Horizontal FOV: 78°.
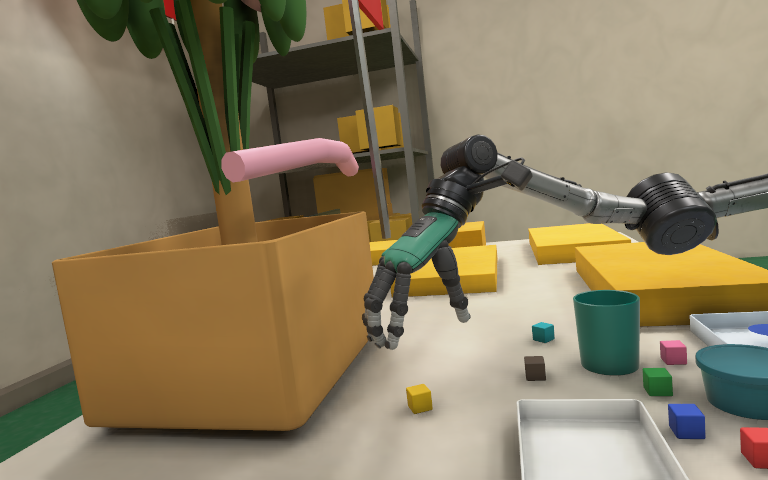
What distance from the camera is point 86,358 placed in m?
0.65

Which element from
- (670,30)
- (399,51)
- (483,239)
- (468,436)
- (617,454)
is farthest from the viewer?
(670,30)

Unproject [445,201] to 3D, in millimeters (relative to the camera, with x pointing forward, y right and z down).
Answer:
(578, 75, -47)

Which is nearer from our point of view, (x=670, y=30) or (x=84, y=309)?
(x=84, y=309)

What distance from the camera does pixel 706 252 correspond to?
1.08 meters

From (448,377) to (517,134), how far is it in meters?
4.51

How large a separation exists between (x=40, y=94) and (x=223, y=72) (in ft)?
11.77

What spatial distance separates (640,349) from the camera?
0.76 meters

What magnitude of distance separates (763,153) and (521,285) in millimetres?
4535

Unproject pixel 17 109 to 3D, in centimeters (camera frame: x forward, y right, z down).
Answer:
(325.3, -251.4, -89.5)

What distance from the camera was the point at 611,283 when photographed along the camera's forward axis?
91.3 cm

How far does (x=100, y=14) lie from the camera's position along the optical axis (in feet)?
2.03

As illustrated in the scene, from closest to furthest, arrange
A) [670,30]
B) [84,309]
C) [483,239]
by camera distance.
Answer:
1. [84,309]
2. [483,239]
3. [670,30]

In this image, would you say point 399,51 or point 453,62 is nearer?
point 399,51

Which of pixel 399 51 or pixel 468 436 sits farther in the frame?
pixel 399 51

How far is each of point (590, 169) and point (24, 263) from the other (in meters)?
4.84

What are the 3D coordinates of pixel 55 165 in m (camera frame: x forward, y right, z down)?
(3.496, -2.421, -0.549)

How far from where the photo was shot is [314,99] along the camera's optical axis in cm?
532.6

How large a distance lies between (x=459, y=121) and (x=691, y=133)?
2194 millimetres

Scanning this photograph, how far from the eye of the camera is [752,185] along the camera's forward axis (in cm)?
67.6

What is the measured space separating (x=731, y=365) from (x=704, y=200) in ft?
0.81

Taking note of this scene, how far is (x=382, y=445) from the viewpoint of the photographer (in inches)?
22.52

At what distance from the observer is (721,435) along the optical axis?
0.51 meters
